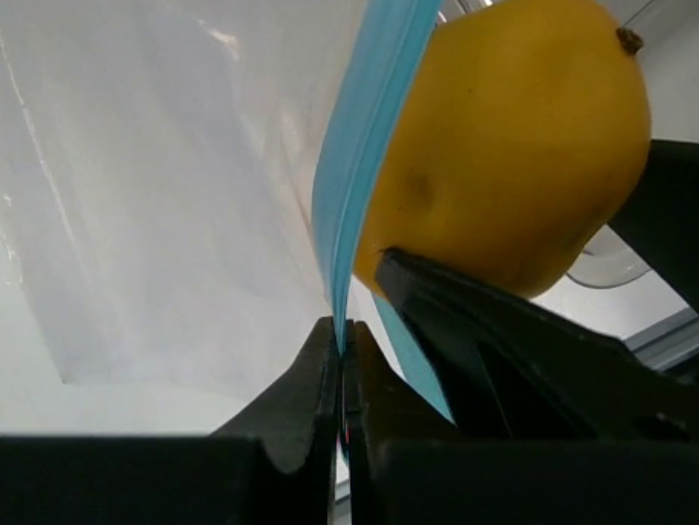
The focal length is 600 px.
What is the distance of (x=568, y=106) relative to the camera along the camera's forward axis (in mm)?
116

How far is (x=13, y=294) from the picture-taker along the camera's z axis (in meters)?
0.30

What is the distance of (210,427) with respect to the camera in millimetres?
373

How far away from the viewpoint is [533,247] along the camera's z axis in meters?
0.13

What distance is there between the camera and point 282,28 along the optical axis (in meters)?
0.29

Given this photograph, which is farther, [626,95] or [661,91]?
[661,91]

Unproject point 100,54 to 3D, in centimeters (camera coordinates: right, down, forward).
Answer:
(-11.3, -9.4, 26.8)

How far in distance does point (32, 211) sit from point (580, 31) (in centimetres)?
26.3

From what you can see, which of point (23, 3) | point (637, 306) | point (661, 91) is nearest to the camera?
point (23, 3)

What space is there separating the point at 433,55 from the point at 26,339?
0.916ft

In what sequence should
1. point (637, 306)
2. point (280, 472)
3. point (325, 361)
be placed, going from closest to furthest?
point (280, 472) → point (325, 361) → point (637, 306)

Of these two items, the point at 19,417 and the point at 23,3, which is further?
the point at 19,417

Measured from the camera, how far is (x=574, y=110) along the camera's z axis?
116mm

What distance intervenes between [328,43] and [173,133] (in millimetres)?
89

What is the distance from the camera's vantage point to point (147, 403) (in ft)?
1.16

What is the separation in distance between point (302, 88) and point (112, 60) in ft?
0.29

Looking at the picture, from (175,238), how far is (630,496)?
305mm

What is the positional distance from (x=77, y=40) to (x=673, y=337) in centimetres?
46.2

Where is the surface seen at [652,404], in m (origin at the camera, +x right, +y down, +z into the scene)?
(0.042, 0.020, 0.081)

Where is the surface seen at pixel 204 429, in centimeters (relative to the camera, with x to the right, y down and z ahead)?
(-9.0, 10.4, 37.3)

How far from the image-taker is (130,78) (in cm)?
27.6

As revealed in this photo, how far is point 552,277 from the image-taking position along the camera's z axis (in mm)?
137

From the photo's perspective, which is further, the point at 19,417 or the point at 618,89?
the point at 19,417
